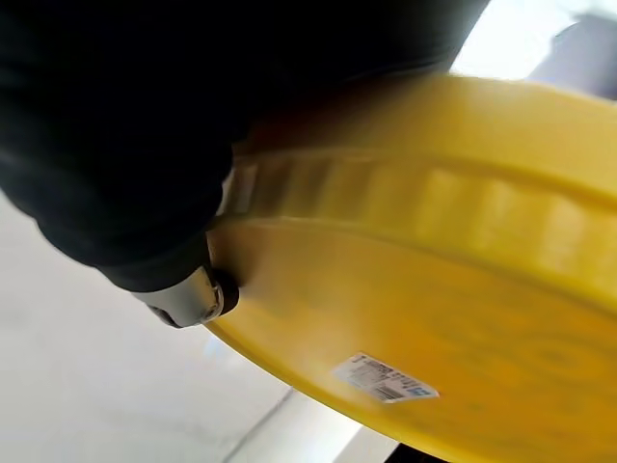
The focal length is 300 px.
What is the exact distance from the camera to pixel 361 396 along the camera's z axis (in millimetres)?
205

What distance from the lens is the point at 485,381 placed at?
0.13m

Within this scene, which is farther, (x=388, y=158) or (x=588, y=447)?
(x=588, y=447)

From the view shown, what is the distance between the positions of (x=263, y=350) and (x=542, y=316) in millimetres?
149

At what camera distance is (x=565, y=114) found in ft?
0.20

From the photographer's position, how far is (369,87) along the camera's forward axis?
77 millimetres

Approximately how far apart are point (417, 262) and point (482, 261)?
0.02 meters

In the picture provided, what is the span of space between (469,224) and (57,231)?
91 millimetres

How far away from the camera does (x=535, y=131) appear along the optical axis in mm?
61

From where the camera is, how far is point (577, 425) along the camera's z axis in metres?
0.12

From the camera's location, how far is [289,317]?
151 mm

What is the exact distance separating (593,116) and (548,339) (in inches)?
2.76

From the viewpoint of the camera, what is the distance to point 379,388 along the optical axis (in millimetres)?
184

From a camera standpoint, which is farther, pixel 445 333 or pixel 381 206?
pixel 445 333

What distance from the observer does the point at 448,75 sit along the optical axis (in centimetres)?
7.2

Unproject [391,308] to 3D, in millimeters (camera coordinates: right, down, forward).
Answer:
(34, 21, 105)

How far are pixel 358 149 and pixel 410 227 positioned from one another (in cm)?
2.2

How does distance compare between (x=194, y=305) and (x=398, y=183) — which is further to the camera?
(x=194, y=305)

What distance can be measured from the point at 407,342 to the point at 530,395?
53 millimetres

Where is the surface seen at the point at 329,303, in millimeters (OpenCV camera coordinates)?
(14, 23, 122)

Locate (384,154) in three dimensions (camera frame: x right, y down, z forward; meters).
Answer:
(0.020, -0.020, 0.067)
